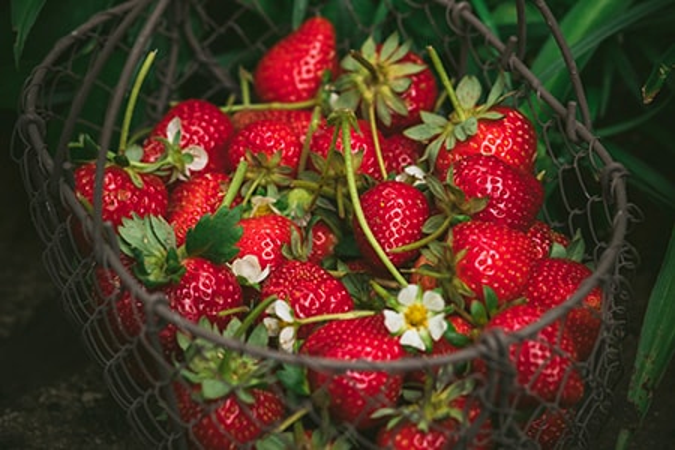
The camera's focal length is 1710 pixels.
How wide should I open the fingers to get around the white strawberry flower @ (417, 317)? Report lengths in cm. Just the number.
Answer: 2.2
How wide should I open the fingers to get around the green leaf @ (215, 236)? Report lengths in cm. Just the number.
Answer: 1.8
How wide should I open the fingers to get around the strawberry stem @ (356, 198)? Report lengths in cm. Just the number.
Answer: 0.3
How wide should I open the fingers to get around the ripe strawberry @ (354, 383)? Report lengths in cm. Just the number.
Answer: 3.6
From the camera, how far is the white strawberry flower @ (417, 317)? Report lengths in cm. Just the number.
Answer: 57.1
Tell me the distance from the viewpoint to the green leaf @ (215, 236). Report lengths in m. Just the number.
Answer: 0.602
